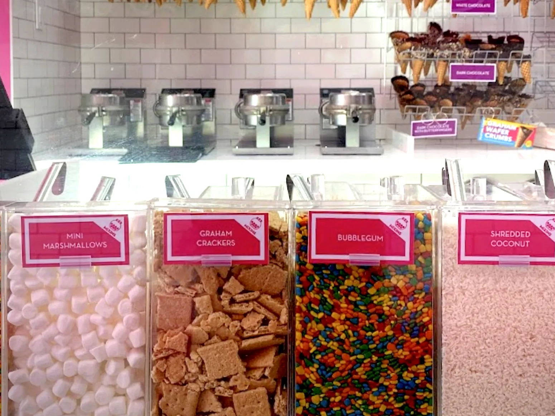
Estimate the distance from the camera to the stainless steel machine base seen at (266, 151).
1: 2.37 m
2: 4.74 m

2

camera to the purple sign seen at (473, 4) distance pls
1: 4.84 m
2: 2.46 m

1

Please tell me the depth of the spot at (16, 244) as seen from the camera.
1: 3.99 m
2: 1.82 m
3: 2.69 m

3

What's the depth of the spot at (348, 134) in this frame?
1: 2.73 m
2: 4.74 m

2

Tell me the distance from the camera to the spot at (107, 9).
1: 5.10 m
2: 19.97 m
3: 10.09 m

1

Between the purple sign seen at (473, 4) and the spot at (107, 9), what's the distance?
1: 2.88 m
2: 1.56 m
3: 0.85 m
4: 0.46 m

2

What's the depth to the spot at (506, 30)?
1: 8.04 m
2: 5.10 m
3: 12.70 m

2

